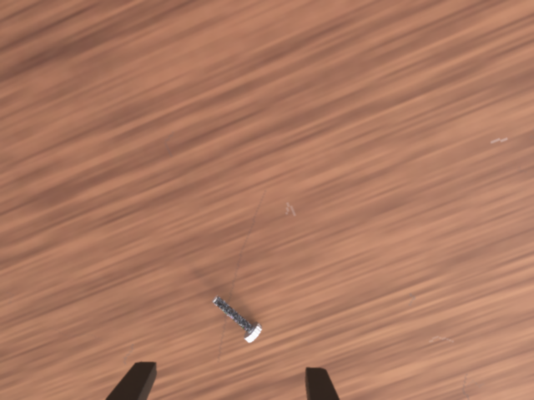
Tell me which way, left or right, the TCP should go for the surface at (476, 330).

Right

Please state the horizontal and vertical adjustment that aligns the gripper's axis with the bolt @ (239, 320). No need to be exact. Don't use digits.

One millimetre to the right, seven millimetres up

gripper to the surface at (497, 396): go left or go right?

Right

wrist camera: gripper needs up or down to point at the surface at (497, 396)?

Down

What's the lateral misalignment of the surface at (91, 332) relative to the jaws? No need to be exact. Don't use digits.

Fifty-two millimetres to the left

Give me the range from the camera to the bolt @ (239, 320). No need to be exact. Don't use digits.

One hundred thirty-eight millimetres

